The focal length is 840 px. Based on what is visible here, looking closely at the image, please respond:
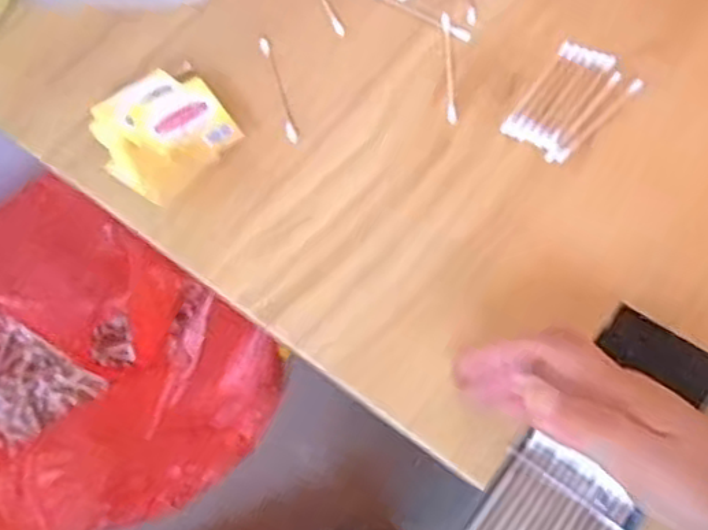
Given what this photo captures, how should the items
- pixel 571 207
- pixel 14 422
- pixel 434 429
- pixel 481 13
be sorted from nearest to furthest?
1. pixel 434 429
2. pixel 571 207
3. pixel 481 13
4. pixel 14 422

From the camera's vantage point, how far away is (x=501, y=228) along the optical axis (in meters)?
0.418

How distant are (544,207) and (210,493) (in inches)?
24.55

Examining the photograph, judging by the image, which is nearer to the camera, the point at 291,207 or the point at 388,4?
the point at 291,207

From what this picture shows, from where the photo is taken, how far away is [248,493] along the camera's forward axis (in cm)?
93.3

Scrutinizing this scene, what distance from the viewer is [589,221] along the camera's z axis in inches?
16.21

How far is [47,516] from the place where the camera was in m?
0.760

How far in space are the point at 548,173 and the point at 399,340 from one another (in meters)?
0.118

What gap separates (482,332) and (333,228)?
0.094m

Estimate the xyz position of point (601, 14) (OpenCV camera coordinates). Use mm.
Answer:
(141, -143, 468)

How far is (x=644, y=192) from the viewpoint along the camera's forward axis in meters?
0.412

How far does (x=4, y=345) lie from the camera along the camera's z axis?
93.0 centimetres

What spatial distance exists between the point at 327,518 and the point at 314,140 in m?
0.607

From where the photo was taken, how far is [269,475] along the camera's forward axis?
94.0 cm

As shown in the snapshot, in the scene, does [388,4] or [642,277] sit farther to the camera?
[388,4]

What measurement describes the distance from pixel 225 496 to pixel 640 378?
69.0 centimetres

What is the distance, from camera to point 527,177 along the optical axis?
430 millimetres

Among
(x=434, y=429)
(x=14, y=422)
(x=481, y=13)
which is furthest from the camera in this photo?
(x=14, y=422)

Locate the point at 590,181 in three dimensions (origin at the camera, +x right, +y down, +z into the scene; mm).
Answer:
(122, -43, 421)

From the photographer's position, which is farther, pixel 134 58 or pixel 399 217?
pixel 134 58

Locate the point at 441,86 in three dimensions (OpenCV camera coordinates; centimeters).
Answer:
(4.9, -9.8, 46.2)

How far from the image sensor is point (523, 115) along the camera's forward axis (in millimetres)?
444

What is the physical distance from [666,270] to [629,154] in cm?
6.8
